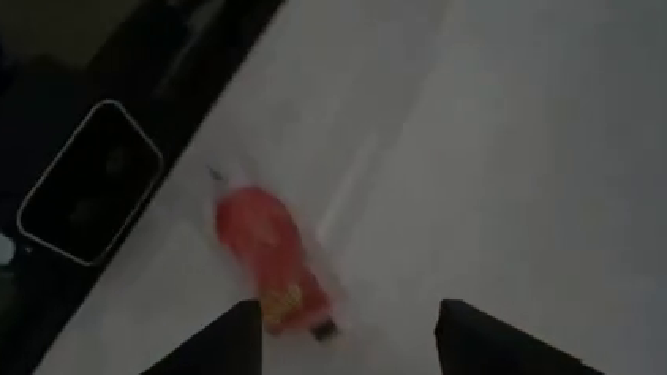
How long is the lone red wrapped candy, as best you can tell (inches)? Digits only.
2.0
How wide must the gripper open to fit around the lone red wrapped candy (inches)? Digits only.
0.8
Distance of the lone red wrapped candy from the lens (inches)? Digits only.
6.2
